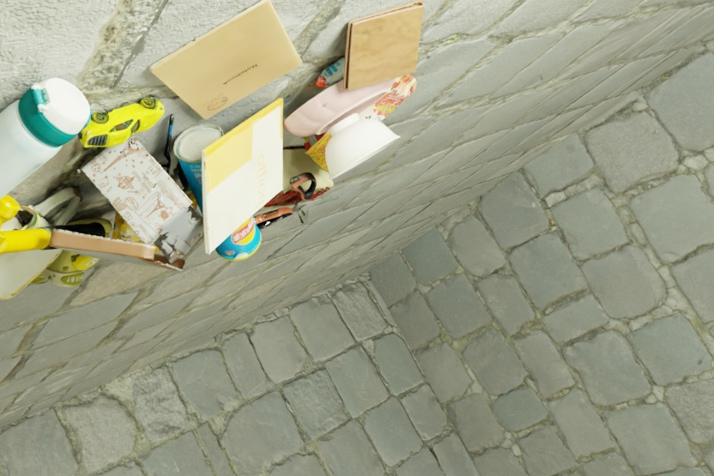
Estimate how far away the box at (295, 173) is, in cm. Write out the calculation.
Opposite edges: (265, 207), (333, 182)
Real span parallel to the image plane ≈ 12.3 cm
Span in the image = √((333 − 265)² + (207 − 182)²) = 72 px
Focal length ≈ 790 px
Depth = focal length × real span / span in the image = 790 × 12.3 / 72 = 135.0 cm
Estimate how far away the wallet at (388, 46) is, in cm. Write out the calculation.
Opposite edges: (422, 3), (345, 88)
Real span parallel to the image plane ≈ 14.9 cm
Span in the image = √((422 − 345)² + (88 − 3)²) = 115 px
Depth = focal length × real span / span in the image = 790 × 14.9 / 115 = 102.4 cm
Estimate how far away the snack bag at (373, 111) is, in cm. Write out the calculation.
Opposite edges: (312, 161), (411, 75)
Real span parallel to the image plane ≈ 21.3 cm
Span in the image = √((411 − 312)² + (161 − 75)²) = 131 px
Depth = focal length × real span / span in the image = 790 × 21.3 / 131 = 128.5 cm
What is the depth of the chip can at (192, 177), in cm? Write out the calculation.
Opposite edges: (190, 126), (242, 260)
Real span parallel to the image plane ≈ 19.9 cm
Span in the image = √((242 − 190)² + (260 − 126)²) = 144 px
Depth = focal length × real span / span in the image = 790 × 19.9 / 144 = 109.2 cm
